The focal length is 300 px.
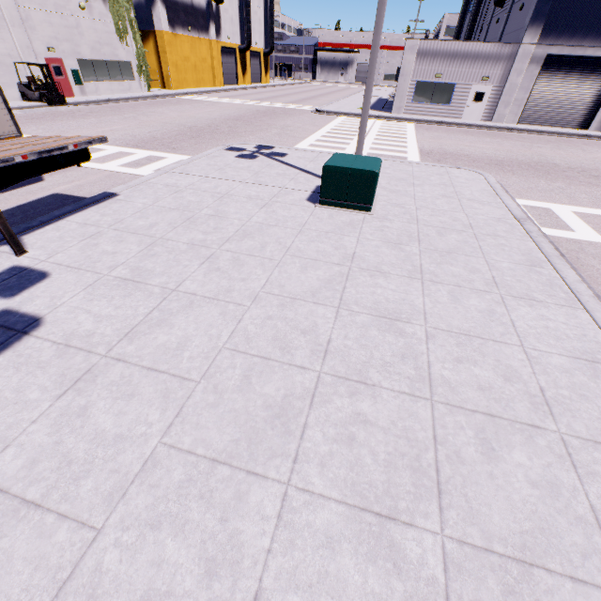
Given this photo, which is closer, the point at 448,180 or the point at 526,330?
the point at 526,330

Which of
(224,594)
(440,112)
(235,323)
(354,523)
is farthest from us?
(440,112)

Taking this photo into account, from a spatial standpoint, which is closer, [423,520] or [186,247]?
[423,520]

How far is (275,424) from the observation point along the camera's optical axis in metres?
2.97

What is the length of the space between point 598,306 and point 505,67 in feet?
89.4

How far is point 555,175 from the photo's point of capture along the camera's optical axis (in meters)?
12.7

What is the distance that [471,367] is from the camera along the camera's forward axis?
3686mm

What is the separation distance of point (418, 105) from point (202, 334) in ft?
96.8

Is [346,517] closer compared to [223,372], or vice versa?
[346,517]

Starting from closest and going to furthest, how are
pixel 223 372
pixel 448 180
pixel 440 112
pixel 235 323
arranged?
pixel 223 372
pixel 235 323
pixel 448 180
pixel 440 112

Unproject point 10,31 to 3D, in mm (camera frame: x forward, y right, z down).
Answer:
(18953, -18272, -16969)

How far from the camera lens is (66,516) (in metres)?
2.31

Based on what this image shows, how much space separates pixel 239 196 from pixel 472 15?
1895 inches

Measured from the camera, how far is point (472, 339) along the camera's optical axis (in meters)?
4.08

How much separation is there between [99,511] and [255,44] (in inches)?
2568

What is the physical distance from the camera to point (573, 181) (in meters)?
12.0

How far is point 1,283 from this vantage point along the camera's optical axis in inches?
179

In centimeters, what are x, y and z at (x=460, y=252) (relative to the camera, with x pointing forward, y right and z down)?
(610, 325, -98)

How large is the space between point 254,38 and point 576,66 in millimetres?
46915

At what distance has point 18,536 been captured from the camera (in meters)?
2.20

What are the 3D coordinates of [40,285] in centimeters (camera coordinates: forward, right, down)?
(457, -395, -24)

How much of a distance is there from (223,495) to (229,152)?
12.1 metres

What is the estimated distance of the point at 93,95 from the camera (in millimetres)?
25031
